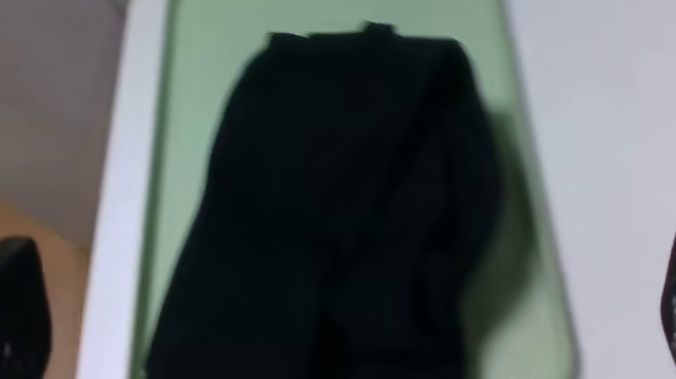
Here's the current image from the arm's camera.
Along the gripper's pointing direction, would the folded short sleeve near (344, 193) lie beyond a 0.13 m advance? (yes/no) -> yes
